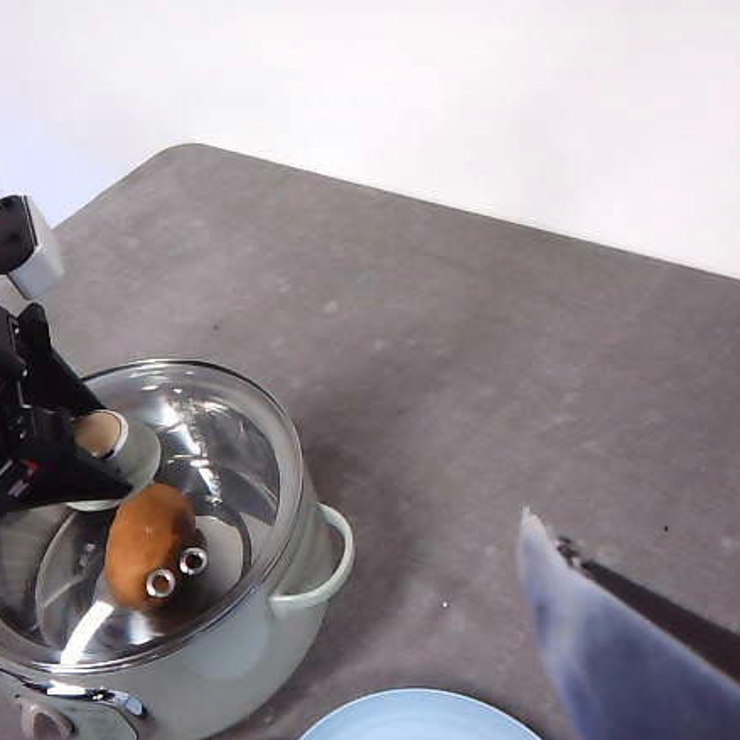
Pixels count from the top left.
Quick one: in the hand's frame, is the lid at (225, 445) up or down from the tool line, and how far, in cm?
Down 16.4cm.
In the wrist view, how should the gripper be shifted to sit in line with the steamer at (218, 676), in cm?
Left 2.5cm / down 24.0cm.
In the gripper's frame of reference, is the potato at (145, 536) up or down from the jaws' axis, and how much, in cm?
Down 19.3cm.
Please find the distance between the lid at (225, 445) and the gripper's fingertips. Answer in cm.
43.5cm.
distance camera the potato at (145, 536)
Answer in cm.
50.3cm.
